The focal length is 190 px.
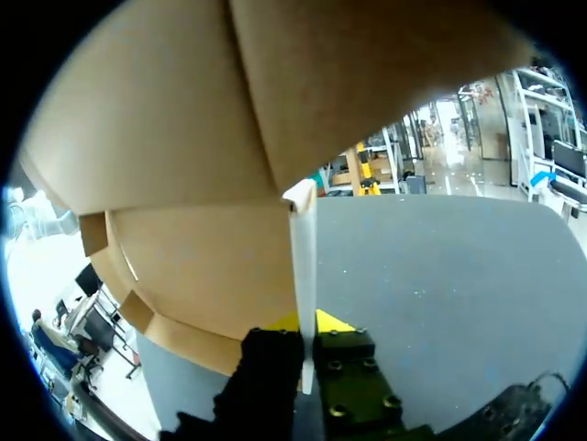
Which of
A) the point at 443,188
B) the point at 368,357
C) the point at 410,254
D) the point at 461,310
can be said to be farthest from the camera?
the point at 443,188

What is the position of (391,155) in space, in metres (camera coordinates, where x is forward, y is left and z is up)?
(2.160, -1.085, 1.040)

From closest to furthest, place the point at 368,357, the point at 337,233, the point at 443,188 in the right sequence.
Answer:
the point at 368,357, the point at 337,233, the point at 443,188

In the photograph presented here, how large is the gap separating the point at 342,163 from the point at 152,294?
3.234m

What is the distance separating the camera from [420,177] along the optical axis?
6.058 feet

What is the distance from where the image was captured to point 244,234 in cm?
9.6

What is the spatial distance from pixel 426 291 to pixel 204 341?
0.250 metres

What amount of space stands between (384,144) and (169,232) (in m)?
2.617

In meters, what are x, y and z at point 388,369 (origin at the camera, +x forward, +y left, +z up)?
(0.135, -0.075, -0.123)

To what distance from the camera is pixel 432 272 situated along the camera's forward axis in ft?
0.711

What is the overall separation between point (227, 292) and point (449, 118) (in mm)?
4940

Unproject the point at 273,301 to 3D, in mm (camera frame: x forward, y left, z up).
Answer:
(116, 21, -41)

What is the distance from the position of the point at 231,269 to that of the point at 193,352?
10.8cm

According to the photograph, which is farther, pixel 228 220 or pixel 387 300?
pixel 387 300

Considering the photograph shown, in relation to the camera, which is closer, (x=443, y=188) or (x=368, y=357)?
(x=368, y=357)

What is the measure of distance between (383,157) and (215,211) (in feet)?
8.898

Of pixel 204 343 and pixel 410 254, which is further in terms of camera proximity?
pixel 410 254

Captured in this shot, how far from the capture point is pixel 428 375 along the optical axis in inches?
4.39

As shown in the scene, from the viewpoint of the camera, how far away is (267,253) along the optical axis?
100mm

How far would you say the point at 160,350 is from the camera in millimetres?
221

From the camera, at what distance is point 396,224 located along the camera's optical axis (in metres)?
0.352

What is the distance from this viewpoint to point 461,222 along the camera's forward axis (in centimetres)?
27.6

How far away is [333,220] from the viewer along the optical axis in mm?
458
